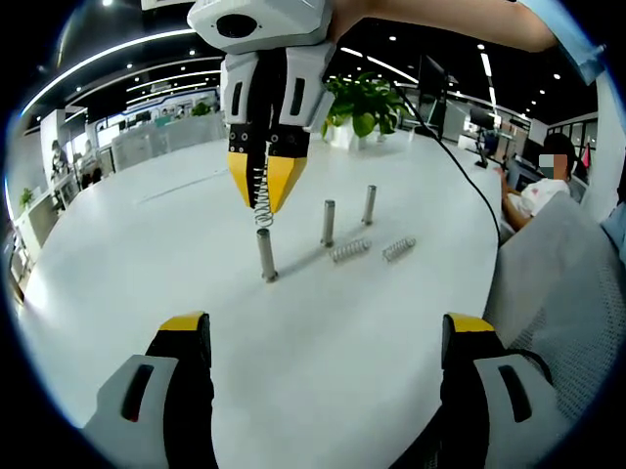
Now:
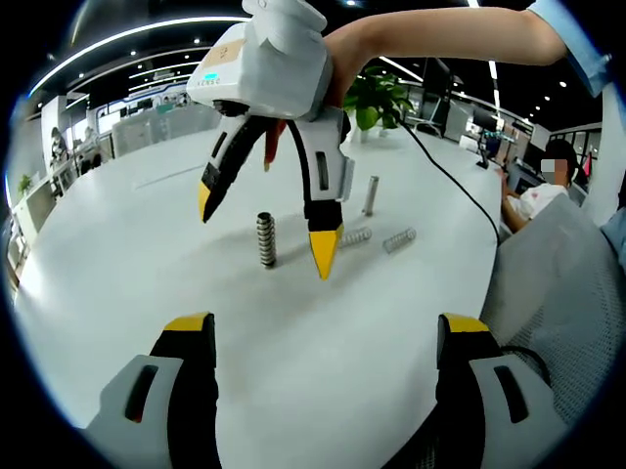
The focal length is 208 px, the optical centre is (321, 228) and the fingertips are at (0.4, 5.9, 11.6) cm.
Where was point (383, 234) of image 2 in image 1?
[383, 243]
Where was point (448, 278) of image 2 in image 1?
[449, 283]
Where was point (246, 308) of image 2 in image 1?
[250, 320]
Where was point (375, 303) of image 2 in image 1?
[376, 311]
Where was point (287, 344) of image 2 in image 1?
[290, 353]
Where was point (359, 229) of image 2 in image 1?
[359, 238]
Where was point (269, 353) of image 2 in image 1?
[273, 361]
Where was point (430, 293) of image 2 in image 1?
[432, 298]
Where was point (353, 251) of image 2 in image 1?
[354, 261]
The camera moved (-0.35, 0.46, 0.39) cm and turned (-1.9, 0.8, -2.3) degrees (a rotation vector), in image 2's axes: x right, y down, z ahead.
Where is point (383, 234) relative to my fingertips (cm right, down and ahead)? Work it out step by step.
Same point in image 1: (383, 243)
Lens distortion: small
Corrected for the turn = (383, 243) rotated by (1.9, -0.8, 2.3) degrees = (379, 238)
Shift in x = 379 - 383 = -4 px, too small to triangulate
Estimated depth ≈ 25.9 cm
Right of the camera ≈ 8.1 cm
Down from the camera ≈ 0.8 cm
From the fingertips = (right, down, depth) - fingertips = (8.1, 0.8, 25.9) - (0.4, 5.9, 11.6) = (7.7, -5.1, 14.3) cm
Would the fingertips close on that exact spot? no
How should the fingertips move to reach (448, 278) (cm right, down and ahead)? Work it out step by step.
Same point in image 1: (449, 283)
Lens distortion: too large to triangulate
Estimated depth ≈ 19.9 cm
Right of the camera ≈ 14.5 cm
Down from the camera ≈ 5.8 cm
From the fingertips = (right, down, depth) - fingertips = (14.5, 5.8, 19.9) - (0.4, 5.9, 11.6) = (14.1, -0.1, 8.3) cm
Would the fingertips close on that exact spot? no
